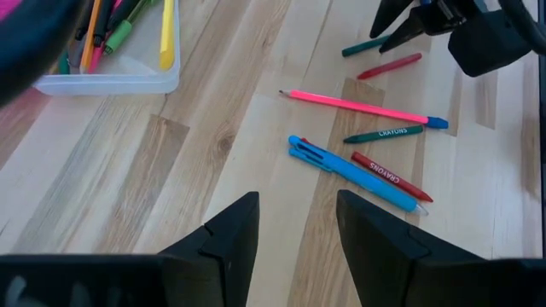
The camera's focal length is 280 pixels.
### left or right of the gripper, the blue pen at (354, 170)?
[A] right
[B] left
A

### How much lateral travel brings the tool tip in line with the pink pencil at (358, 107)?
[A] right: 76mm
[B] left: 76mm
A

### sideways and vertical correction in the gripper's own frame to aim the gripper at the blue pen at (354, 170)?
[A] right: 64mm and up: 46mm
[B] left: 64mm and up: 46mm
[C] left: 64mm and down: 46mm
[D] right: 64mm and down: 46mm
D

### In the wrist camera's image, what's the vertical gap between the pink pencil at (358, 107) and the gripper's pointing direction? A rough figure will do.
Up: 5mm

